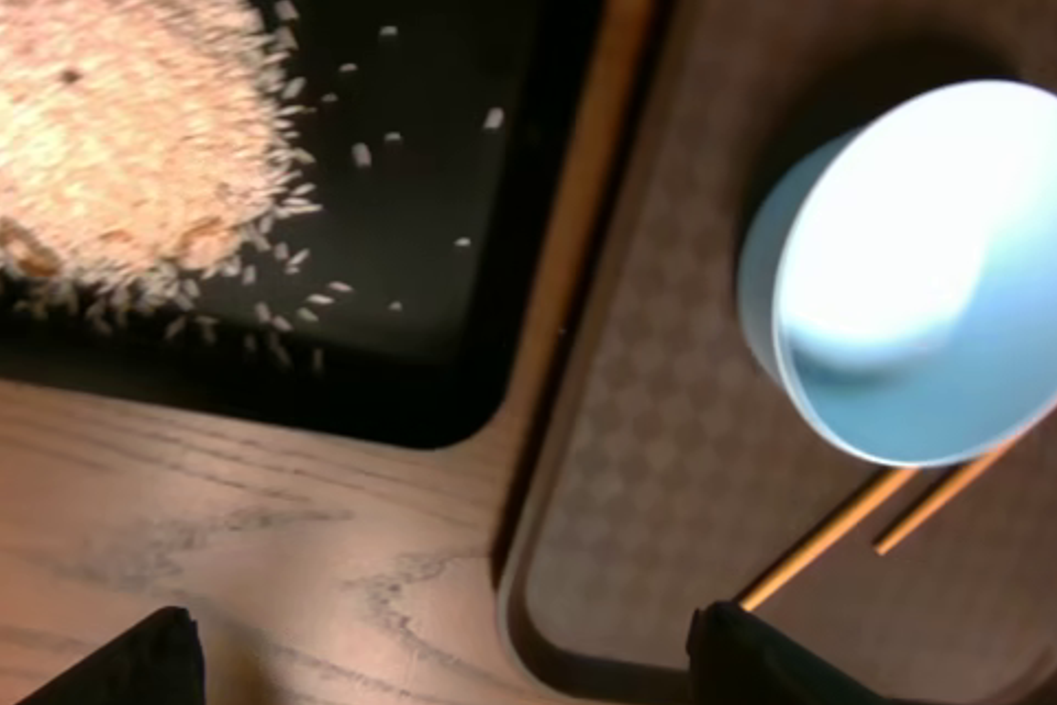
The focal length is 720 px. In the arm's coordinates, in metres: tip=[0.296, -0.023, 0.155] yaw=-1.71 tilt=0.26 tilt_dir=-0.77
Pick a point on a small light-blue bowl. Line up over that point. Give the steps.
Small light-blue bowl: pixel (935, 258)
Spot straight below the gripper: (366, 377)
Error right in the image ≈ 0.211 m
Error up in the image ≈ 0.043 m
Image right, in the arm's axes = (cos(yaw), sin(yaw)) = (cos(-1.71), sin(-1.71)) = (-0.139, -0.990)
Image up, in the arm's axes = (-sin(yaw), cos(yaw)) = (0.990, -0.139)
Move = error right × image right + error up × image up = 0.211 × (-0.139, -0.990) + 0.043 × (0.990, -0.139) = (0.013, -0.215) m
New position = tip + move = (0.296, -0.023) + (0.013, -0.215) = (0.309, -0.238) m
Length of the move = √(0.013² + (-0.215)²) = 0.215 m
Lined up before the move (within 0.02 m)? 0.215 ≥ 0.02, so no
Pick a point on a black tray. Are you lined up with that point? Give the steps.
Black tray: pixel (458, 183)
Spot straight below the gripper: (366, 377)
Error right in the image ≈ 0.031 m
Error up in the image ≈ 0.066 m
Image right, in the arm's axes = (cos(yaw), sin(yaw)) = (cos(-1.71), sin(-1.71)) = (-0.139, -0.990)
Image up, in the arm's axes = (-sin(yaw), cos(yaw)) = (0.990, -0.139)
Move = error right × image right + error up × image up = 0.031 × (-0.139, -0.990) + 0.066 × (0.990, -0.139) = (0.061, -0.040) m
New position = tip + move = (0.296, -0.023) + (0.061, -0.040) = (0.357, -0.063) m
Length of the move = √(0.061² + (-0.040)²) = 0.073 m
Lined up (within 0.02 m)? 0.073 ≥ 0.02, so no
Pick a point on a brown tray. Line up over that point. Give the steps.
Brown tray: pixel (978, 624)
Spot straight below the gripper: (366, 377)
Error right in the image ≈ 0.277 m
Error up in the image ≈ -0.122 m
Image right, in the arm's axes = (cos(yaw), sin(yaw)) = (cos(-1.71), sin(-1.71)) = (-0.139, -0.990)
Image up, in the arm's axes = (-sin(yaw), cos(yaw)) = (0.990, -0.139)
Move = error right × image right + error up × image up = 0.277 × (-0.139, -0.990) + (-0.122) × (0.990, -0.139) = (-0.159, -0.257) m
New position = tip + move = (0.296, -0.023) + (-0.159, -0.257) = (0.137, -0.280) m
Length of the move = √((-0.159)² + (-0.257)²) = 0.302 m
Lined up before the move (within 0.02 m)? 0.302 ≥ 0.02, so no
